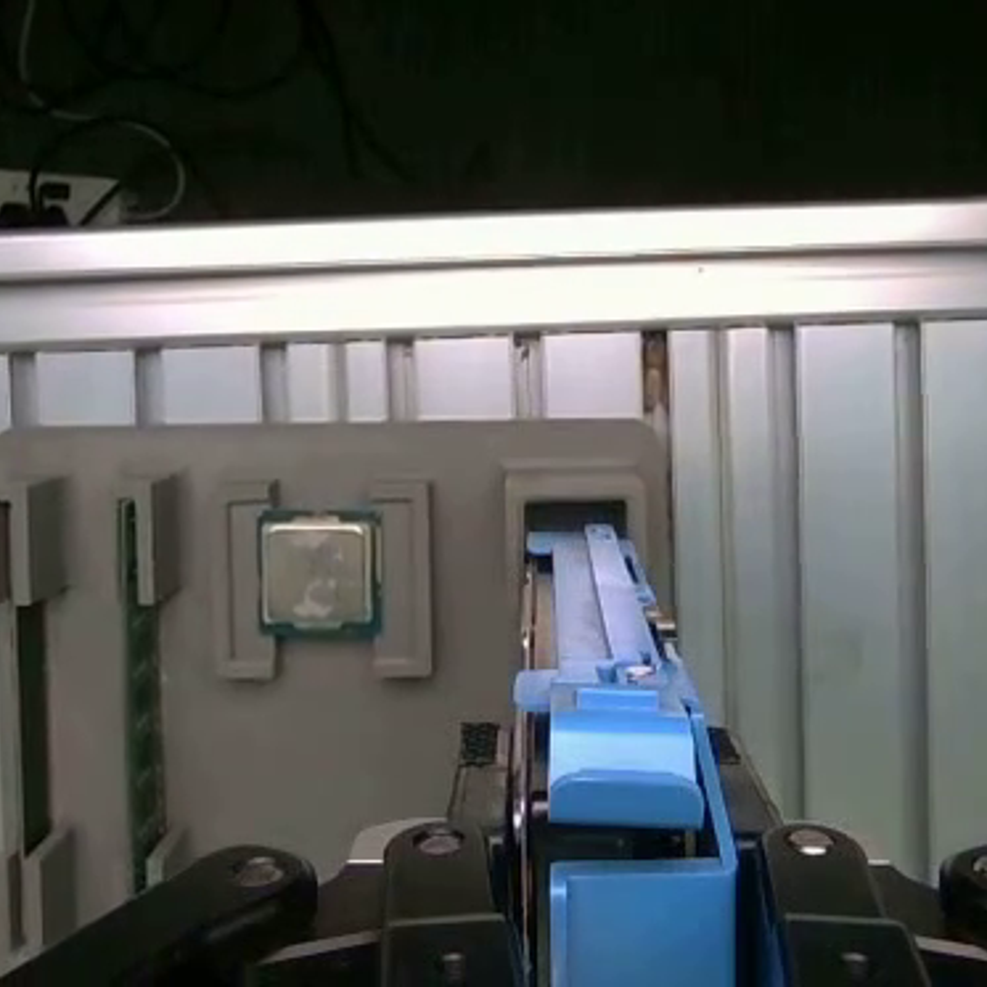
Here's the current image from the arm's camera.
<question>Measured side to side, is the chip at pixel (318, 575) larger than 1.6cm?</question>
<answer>Yes.</answer>
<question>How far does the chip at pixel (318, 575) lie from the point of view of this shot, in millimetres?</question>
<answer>308mm.</answer>
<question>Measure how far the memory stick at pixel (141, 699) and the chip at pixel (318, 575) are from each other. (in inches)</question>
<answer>2.5in.</answer>
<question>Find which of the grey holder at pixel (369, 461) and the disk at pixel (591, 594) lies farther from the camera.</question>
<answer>The grey holder.</answer>
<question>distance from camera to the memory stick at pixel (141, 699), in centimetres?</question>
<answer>30.5cm.</answer>
